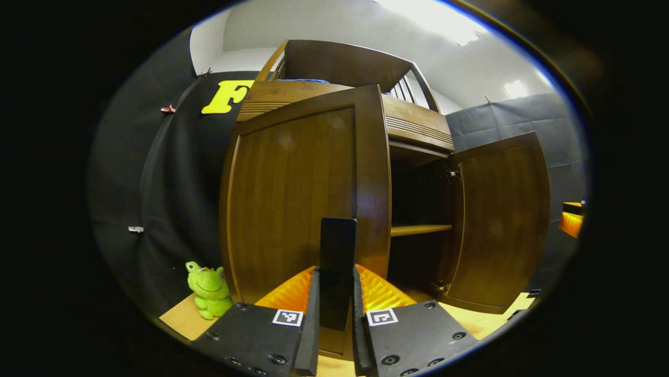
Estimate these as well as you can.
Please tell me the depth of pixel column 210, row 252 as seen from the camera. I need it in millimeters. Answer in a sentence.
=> From where the picture was taken, pixel column 210, row 252 is about 603 millimeters away.
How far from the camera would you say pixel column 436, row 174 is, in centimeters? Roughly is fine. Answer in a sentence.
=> Pixel column 436, row 174 has a depth from the camera of 46 centimeters.
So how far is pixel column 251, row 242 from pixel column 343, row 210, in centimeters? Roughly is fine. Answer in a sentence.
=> The 3D distance between pixel column 251, row 242 and pixel column 343, row 210 comes to 15 centimeters.
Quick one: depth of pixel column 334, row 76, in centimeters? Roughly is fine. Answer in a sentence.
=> Measured from the camera, pixel column 334, row 76 is 67 centimeters away.
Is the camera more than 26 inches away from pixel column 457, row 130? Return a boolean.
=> True
